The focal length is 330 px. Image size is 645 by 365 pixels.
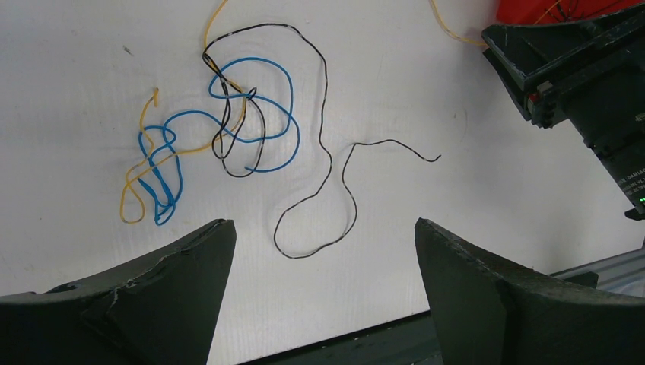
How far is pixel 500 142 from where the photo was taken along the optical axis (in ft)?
1.274

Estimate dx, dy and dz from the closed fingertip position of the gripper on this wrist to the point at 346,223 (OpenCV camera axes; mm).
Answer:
(20, 17, 173)

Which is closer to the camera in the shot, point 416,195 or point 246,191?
point 246,191

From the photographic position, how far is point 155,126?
0.235m

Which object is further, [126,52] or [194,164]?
[194,164]

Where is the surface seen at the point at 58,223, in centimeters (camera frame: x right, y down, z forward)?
(-18.5, 2.6, 22.4)

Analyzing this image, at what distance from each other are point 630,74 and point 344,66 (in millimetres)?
216

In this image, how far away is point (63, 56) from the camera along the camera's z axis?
205 mm

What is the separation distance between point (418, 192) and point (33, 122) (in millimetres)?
323

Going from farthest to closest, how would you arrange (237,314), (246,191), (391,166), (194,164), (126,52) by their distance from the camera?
(391,166) > (237,314) > (246,191) > (194,164) > (126,52)

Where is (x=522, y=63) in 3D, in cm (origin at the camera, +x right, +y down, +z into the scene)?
(16.9, -10.7, 28.3)

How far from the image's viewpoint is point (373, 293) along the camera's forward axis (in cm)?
35.7

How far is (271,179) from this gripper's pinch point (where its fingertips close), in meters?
0.141

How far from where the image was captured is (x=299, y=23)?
262 millimetres

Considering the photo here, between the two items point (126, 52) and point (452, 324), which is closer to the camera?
point (452, 324)

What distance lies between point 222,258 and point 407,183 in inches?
9.71

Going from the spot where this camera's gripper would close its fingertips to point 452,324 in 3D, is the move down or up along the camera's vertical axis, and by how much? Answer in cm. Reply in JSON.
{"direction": "down", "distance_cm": 2.6}

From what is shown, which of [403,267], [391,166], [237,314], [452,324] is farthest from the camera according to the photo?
[403,267]

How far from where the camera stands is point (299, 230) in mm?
302

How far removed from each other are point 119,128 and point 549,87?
32.8 centimetres

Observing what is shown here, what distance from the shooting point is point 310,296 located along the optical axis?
0.324 meters

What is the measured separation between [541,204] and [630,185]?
0.720ft

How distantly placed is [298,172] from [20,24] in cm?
20.3

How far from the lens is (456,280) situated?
0.101 meters

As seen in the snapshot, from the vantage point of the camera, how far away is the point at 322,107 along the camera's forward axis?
0.285m

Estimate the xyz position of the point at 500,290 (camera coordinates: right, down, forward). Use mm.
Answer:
(40, 24, 76)

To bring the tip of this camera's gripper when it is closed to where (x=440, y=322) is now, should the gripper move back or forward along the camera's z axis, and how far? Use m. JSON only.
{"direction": "back", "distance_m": 0.033}
